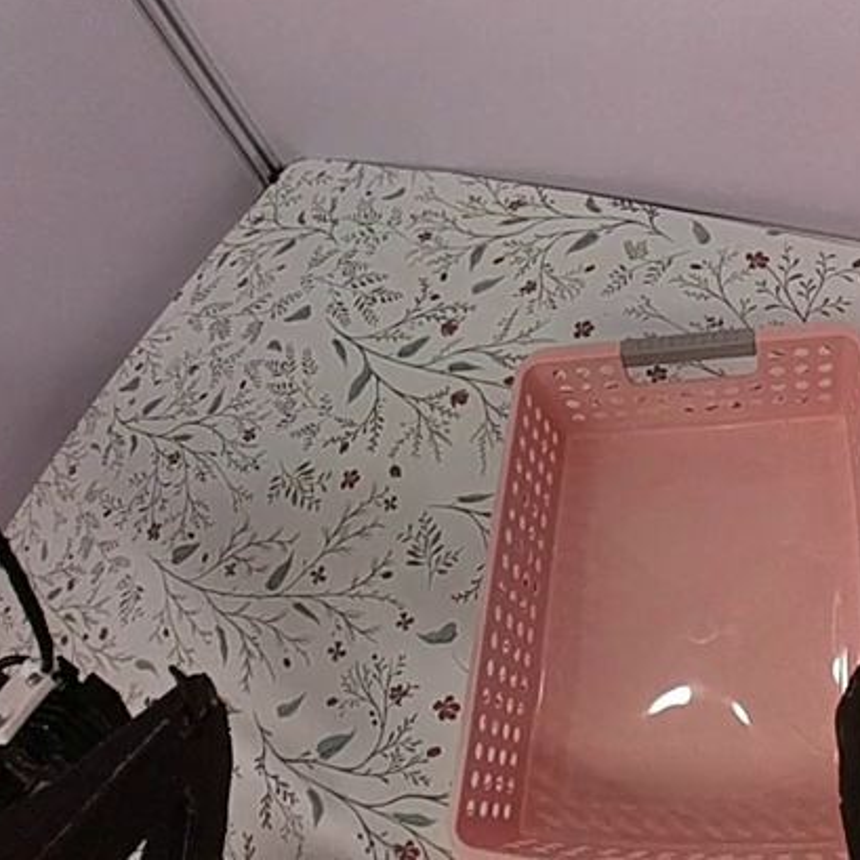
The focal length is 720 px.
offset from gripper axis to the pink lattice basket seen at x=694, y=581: 10.2 centimeters to the right and 20.7 centimeters down.
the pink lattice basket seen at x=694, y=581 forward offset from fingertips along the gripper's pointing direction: 24.4 centimeters.
